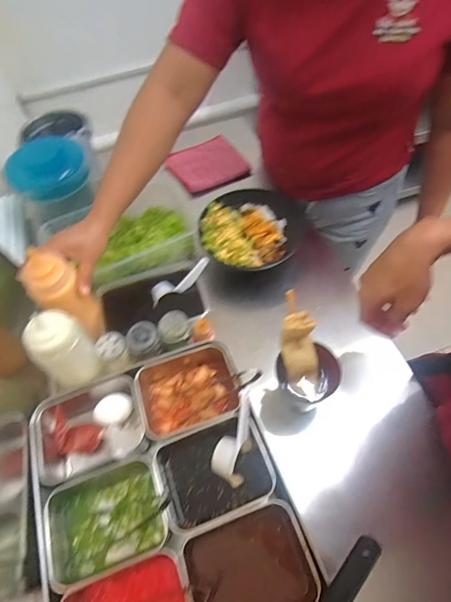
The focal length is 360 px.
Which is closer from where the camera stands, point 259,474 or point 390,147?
point 259,474

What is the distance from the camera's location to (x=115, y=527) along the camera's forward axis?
1.511ft

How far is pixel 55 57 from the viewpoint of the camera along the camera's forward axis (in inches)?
49.20

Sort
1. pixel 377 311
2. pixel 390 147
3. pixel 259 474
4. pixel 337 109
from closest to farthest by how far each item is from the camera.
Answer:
pixel 377 311
pixel 259 474
pixel 337 109
pixel 390 147

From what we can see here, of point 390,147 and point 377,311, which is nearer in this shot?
point 377,311

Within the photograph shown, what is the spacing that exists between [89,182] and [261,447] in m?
0.534

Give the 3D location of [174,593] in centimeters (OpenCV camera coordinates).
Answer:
(-5.5, 31.2, 38.7)

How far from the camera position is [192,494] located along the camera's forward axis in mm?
473

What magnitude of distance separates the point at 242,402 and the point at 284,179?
0.456m

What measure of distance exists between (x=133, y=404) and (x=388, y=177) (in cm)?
62.7

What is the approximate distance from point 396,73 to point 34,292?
57.8 centimetres

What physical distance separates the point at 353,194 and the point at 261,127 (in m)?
0.222

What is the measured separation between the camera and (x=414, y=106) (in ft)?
1.867

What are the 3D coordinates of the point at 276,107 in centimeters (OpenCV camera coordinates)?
(8.5, -32.6, 61.1)

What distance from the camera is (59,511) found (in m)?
0.467

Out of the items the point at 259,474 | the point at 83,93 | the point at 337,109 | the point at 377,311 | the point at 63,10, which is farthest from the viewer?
the point at 83,93

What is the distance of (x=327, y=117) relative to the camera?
580mm

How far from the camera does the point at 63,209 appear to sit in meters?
0.658

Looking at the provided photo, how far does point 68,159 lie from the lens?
2.053ft

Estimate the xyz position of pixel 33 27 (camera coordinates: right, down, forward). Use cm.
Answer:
(-61.2, -87.4, 115.9)

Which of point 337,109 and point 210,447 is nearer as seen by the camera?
point 210,447

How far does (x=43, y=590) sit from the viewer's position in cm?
38.4

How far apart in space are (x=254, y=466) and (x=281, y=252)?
1.113 ft
